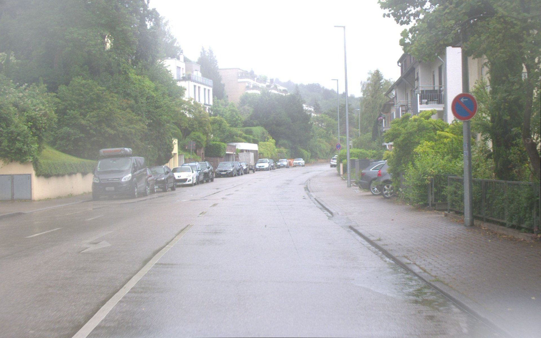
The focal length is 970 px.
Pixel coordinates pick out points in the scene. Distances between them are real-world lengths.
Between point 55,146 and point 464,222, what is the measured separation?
3011cm

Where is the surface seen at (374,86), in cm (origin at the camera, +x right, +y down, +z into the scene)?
(227, -169, 2081)

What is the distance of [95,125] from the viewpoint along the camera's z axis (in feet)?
179

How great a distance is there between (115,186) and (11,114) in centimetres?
549

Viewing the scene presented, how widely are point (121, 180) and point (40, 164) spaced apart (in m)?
3.70

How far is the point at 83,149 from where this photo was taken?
5497 centimetres

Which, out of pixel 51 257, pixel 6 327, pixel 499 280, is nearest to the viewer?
pixel 6 327

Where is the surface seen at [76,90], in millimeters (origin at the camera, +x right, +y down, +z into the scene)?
(-11076, -4273, 55609)

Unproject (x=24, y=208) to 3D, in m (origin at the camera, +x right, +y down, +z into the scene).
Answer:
(-8.64, 1.52, 34.19)

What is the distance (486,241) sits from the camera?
17123mm

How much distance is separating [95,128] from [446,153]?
28.2m

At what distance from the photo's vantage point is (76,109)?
55.0 meters

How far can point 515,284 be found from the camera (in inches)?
454

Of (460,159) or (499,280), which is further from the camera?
(460,159)

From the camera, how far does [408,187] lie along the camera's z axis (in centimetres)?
3248

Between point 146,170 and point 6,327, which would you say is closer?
point 6,327

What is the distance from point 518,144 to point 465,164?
1.78 m

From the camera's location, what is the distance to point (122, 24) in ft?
199

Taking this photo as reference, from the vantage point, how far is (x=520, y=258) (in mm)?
14093

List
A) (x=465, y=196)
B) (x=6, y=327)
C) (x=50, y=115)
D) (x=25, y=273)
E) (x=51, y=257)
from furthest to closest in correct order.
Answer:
(x=50, y=115)
(x=465, y=196)
(x=51, y=257)
(x=25, y=273)
(x=6, y=327)

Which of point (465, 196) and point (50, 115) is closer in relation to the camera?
point (465, 196)

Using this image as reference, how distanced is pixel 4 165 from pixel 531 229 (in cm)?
2828

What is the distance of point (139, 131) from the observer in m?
56.3
